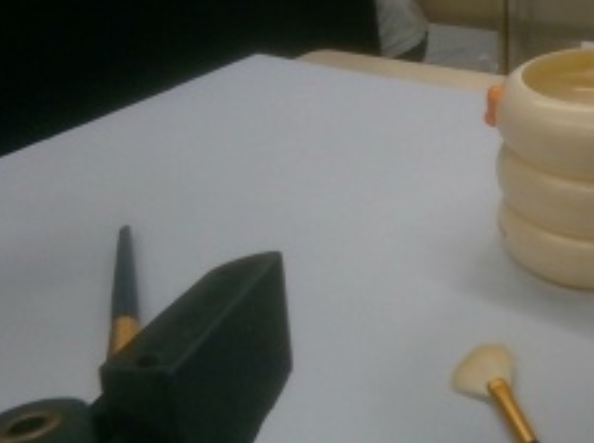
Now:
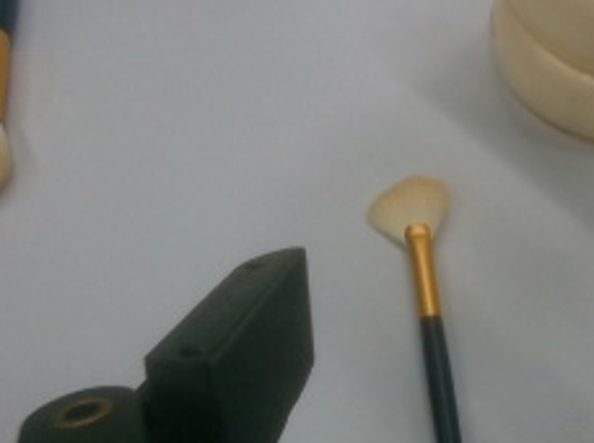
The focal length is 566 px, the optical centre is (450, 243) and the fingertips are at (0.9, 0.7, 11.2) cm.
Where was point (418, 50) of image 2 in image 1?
[449, 260]
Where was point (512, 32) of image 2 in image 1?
[520, 228]
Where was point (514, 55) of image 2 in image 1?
[526, 243]
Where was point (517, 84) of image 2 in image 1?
[533, 264]
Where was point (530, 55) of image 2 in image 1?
[539, 240]
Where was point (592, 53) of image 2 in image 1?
[584, 224]
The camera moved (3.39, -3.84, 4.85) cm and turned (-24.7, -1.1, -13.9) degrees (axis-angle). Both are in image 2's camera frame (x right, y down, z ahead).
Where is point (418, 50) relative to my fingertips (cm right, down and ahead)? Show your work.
In image 1: (449, 260)
Lens distortion: small
Corrected for the turn = (449, 260) rotated by (24.7, 1.1, 13.9) degrees = (488, 6)
Parallax in x = 488 - 418 = 70 px
Pixels from centre = 488 - 450 = 38 px
Depth = (focal length * move right - pixels from centre * move ahead) / parallax = (566 * 3.39 - 38 * 4.85) / 70 = (1918.74 - 184.3) / 70 = 1734.44 / 70 = 24.8 cm
Right of the camera = (x - centre x) * depth / focal length = (418 - 450) * 24.8 / 566 = -1.4 cm
Down from the camera = (y - centre y) * depth / focal length = (50 - 243) * 24.8 / 566 = -8.5 cm
Offset = (right, down, depth) - fingertips = (-1.4, -8.5, 24.8) - (0.9, 0.7, 11.2) = (-2.3, -9.2, 13.6) cm
Would the fingertips close on that exact spot? no
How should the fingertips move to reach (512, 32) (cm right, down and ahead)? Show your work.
In image 1: (520, 228)
Lens distortion: small
Corrected for the turn = (520, 228) rotated by (24.7, 1.1, 13.9) degrees = (573, -11)
Parallax in x = 573 - 512 = 61 px
Pixels from centre = 573 - 450 = 123 px
Depth = (focal length * move right - pixels from centre * move ahead) / parallax = (566 * 3.39 - 123 * 4.85) / 61 = (1918.74 - 596.55) / 61 = 1322.19 / 61 = 21.7 cm
Right of the camera = (x - centre x) * depth / focal length = (512 - 450) * 21.7 / 566 = 2.4 cm
Down from the camera = (y - centre y) * depth / focal length = (32 - 243) * 21.7 / 566 = -8.1 cm
Offset = (right, down, depth) - fingertips = (2.4, -8.1, 21.7) - (0.9, 0.7, 11.2) = (1.5, -8.8, 10.5) cm
Would the fingertips close on that exact spot? no
